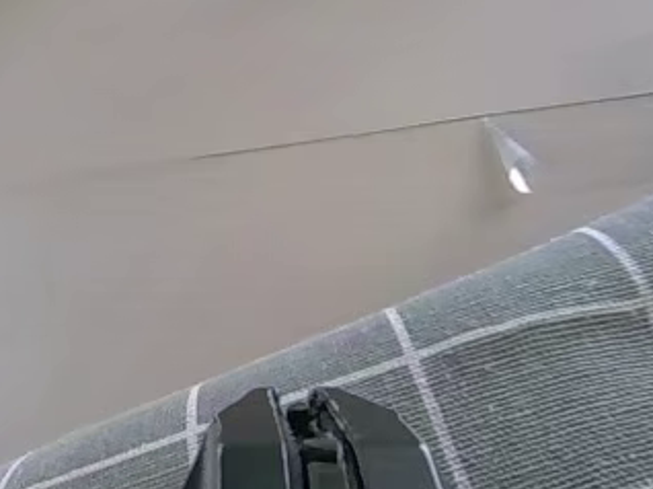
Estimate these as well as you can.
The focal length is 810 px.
[request] Please verify whether the lens is less than 38 cm from the spot at pixel (13, 323).
a. No b. Yes
[reply] b
[request] At what distance from the camera does the spot at pixel (385, 264) appear?
a. 7.0 cm b. 19.4 cm c. 32.4 cm d. 11.6 cm
[reply] b
[request] Which is farther away in this picture, the spot at pixel (3, 220) or the spot at pixel (497, 383)?
a. the spot at pixel (3, 220) b. the spot at pixel (497, 383)
[reply] a
[request] How far is the spot at pixel (103, 194) from me, looking through this camera?
a. 50.9 cm b. 15.7 cm c. 28.3 cm d. 8.7 cm
[reply] c
[request] am i right that the spot at pixel (520, 181) is further from camera than the spot at pixel (522, 459)
a. No b. Yes
[reply] b
